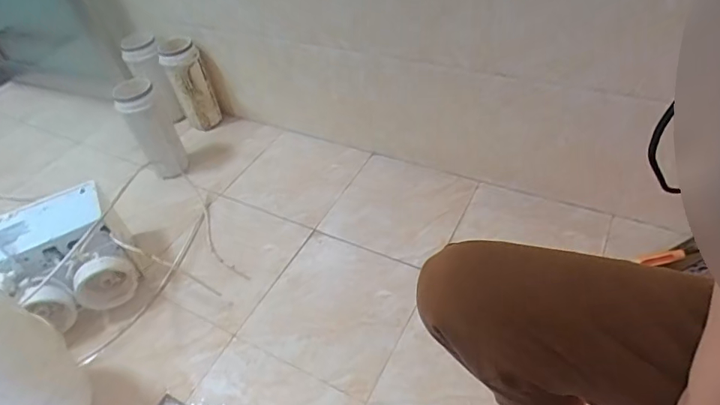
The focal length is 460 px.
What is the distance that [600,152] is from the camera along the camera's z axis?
927 millimetres

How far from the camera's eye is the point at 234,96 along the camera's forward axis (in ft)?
4.390

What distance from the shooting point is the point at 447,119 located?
1034mm

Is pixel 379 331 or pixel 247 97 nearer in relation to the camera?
pixel 379 331

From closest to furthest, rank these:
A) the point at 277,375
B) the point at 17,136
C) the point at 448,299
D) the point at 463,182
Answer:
the point at 448,299 → the point at 277,375 → the point at 463,182 → the point at 17,136

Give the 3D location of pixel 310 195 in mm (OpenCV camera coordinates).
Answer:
(-124, -18, 1136)

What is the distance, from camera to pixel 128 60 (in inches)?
47.69

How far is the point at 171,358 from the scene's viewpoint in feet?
2.868

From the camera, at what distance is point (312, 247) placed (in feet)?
3.348

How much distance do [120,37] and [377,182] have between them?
2.755ft

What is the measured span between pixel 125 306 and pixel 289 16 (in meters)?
0.721

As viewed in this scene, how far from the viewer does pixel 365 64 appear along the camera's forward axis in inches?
40.58

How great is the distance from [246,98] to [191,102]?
15.2cm

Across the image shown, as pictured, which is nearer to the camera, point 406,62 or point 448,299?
point 448,299

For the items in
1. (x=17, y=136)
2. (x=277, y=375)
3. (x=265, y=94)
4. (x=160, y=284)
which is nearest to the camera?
(x=277, y=375)

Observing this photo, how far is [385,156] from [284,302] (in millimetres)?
470

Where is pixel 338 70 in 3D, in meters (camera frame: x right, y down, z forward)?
(-0.051, -0.317, 1.092)

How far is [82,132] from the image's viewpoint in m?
1.431

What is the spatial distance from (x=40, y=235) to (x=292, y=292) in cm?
49.8

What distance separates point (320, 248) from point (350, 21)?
478 mm

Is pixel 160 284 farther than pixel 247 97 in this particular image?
No

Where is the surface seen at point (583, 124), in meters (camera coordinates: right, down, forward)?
(0.435, -0.152, 0.885)

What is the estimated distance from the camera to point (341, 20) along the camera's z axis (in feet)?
2.925
